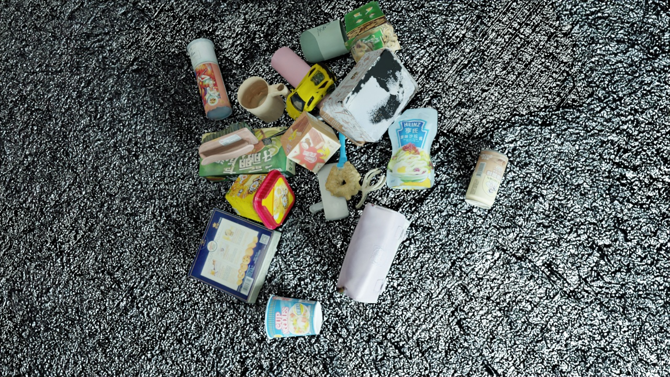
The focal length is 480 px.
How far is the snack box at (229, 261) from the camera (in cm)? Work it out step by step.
Opposite edges: (248, 220), (221, 291)
Physical size across the line of sight ≈ 18.4 cm
Size in the image = √((248 − 221)² + (291 − 220)²) = 76 px
Distance = focal length × physical size ÷ size in the image = 480 × 18.4 ÷ 76 = 116.2 cm
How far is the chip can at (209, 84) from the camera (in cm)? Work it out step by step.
Opposite edges: (197, 38), (221, 119)
Physical size across the line of sight ≈ 22.5 cm
Size in the image = √((221 − 197)² + (119 − 38)²) = 84 px
Distance = focal length × physical size ÷ size in the image = 480 × 22.5 ÷ 84 = 128.6 cm
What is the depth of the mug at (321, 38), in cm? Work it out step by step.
Opposite edges: (301, 50), (345, 34)
Physical size across the line of sight ≈ 11.5 cm
Size in the image = √((345 − 301)² + (50 − 34)²) = 47 px
Distance = focal length × physical size ÷ size in the image = 480 × 11.5 ÷ 47 = 117.4 cm
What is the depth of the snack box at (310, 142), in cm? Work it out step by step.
Opposite edges: (290, 126), (328, 160)
Physical size across the line of sight ≈ 11.8 cm
Size in the image = √((328 − 290)² + (160 − 126)²) = 51 px
Distance = focal length × physical size ÷ size in the image = 480 × 11.8 ÷ 51 = 111.1 cm
